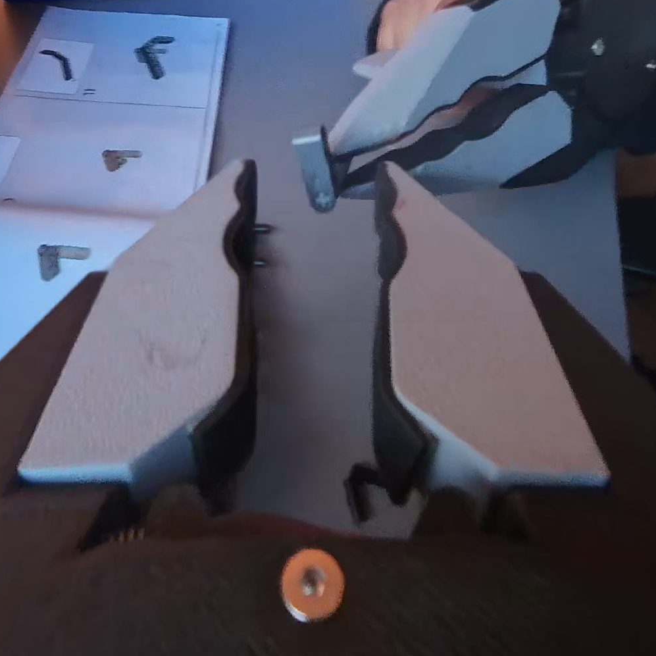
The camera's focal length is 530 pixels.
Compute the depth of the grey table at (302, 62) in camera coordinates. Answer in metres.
It's about 0.341 m away.

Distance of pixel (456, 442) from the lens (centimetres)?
Looks like 7.1 cm.

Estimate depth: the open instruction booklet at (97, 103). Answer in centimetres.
I'd estimate 29.8 cm.

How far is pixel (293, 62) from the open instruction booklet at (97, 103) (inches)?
They're about 5.3 in apart.

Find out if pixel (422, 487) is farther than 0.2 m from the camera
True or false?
false

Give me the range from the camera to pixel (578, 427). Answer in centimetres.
It's 7.3 cm away.

